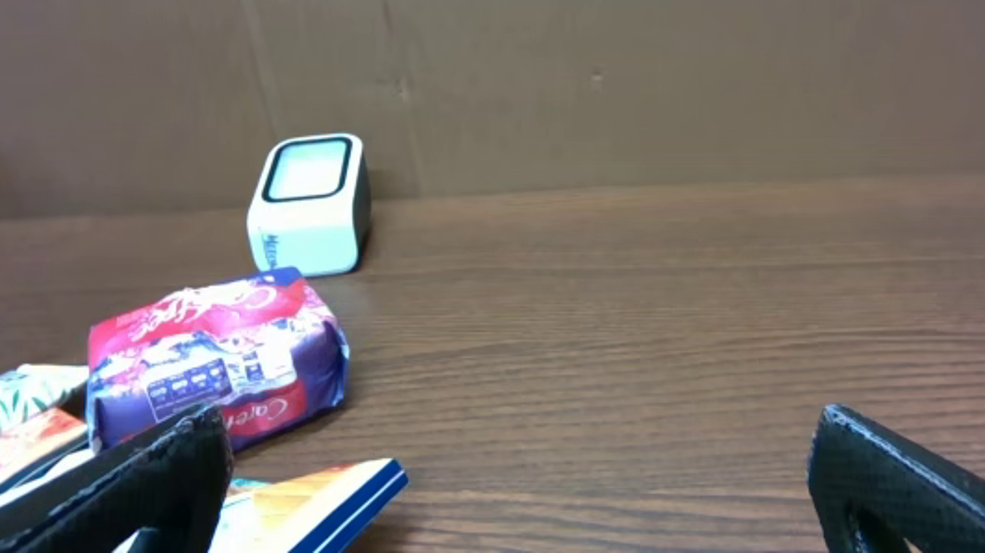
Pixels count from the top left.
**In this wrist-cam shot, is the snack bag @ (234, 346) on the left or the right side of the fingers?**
left

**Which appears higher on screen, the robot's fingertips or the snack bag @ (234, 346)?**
the snack bag @ (234, 346)

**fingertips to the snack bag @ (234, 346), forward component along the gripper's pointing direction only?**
around 0.192 metres

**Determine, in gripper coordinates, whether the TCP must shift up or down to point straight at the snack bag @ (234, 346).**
down

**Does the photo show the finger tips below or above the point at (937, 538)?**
above

